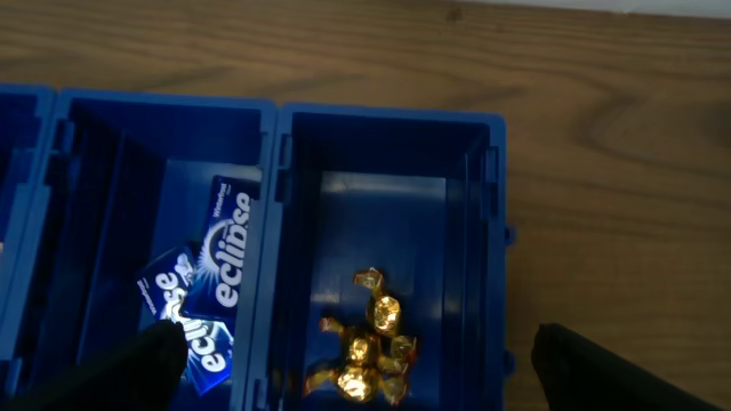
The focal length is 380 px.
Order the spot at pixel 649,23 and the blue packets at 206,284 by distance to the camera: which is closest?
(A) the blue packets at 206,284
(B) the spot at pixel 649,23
A

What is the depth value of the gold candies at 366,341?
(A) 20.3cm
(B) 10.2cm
A

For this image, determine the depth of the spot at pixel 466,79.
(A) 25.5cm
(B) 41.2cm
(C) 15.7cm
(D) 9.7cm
A

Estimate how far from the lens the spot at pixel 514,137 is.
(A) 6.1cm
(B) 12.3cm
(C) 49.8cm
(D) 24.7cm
D

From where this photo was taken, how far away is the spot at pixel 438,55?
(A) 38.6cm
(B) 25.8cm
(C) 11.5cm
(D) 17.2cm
B

